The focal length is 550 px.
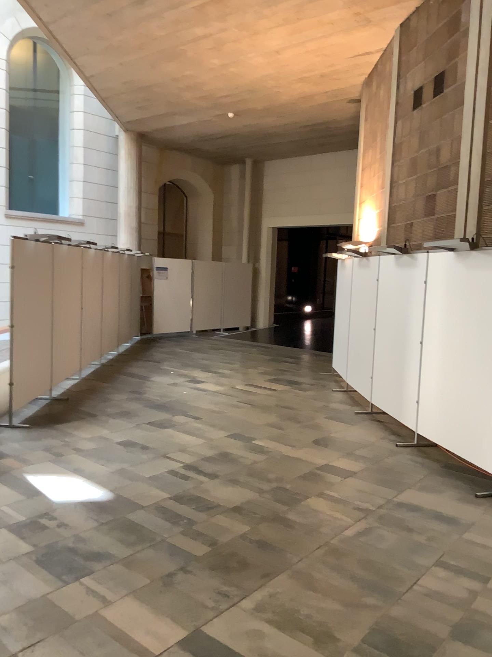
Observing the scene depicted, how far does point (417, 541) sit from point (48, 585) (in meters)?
2.22

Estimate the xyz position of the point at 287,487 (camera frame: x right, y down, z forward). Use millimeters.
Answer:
(327, 1292, 4270)

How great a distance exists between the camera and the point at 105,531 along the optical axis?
3.47 metres

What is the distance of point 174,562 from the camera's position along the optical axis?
3139mm

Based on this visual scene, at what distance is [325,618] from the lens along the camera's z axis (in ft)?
8.87

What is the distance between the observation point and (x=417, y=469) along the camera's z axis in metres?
4.78

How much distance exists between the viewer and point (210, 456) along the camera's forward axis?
485 centimetres

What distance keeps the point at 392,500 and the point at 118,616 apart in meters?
2.25

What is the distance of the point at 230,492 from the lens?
412 centimetres

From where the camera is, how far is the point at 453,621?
2713mm

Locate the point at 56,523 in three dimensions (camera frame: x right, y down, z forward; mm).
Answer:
(-1216, 1302, 3539)

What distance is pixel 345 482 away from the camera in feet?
14.5

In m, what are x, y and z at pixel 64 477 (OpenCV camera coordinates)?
(-1.41, 1.21, 4.28)

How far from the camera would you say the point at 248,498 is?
13.3 ft
